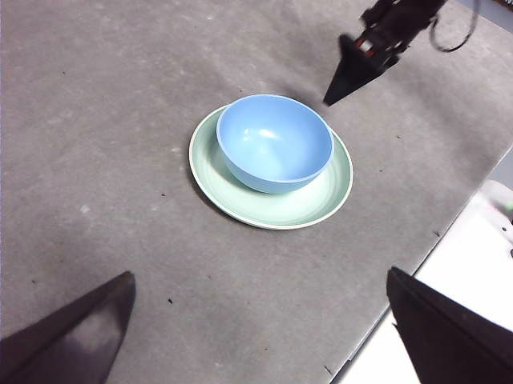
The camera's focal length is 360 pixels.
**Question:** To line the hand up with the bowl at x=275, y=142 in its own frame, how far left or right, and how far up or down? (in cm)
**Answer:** To center the bowl at x=275, y=142 on the tool axis, the gripper moves 1.6 cm to the right and 3.5 cm down.

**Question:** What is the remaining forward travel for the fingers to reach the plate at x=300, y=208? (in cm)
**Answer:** 29.1 cm forward.

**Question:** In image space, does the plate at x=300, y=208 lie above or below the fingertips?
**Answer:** The plate at x=300, y=208 appears above the fingertips in the image.

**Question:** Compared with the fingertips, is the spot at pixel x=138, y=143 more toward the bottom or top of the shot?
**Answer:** The spot at pixel x=138, y=143 is closer to the top edge than the fingertips.

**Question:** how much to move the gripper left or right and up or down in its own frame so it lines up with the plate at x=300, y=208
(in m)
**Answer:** Shift 0.043 m to the right and 0.097 m down.

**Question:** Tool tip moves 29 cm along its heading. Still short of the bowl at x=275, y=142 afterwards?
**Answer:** Yes

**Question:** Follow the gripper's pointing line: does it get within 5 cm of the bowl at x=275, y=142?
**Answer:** Yes

